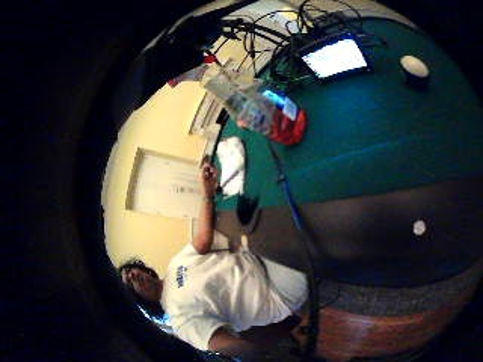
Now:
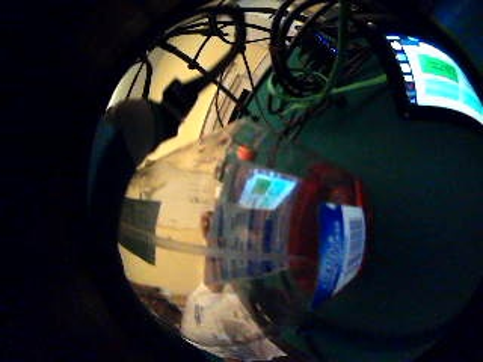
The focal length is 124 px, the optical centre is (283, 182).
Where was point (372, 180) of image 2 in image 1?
[306, 107]
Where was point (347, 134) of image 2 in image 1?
[300, 96]
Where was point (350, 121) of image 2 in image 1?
[302, 91]
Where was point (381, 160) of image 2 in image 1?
[310, 100]
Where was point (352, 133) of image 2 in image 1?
[301, 95]
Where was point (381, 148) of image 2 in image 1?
[311, 97]
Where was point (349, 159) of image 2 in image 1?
[299, 104]
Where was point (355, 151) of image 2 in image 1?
[301, 101]
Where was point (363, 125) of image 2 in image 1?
[306, 92]
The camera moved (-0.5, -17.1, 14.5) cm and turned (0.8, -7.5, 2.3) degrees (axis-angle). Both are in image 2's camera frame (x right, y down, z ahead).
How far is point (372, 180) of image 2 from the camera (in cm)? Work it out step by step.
In image 1: (306, 107)
Lens distortion: too large to triangulate
Depth by eye: about 9.8 cm
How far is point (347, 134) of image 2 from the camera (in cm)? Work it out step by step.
In image 1: (300, 96)
Lens distortion: too large to triangulate
Depth by eye: about 12.6 cm
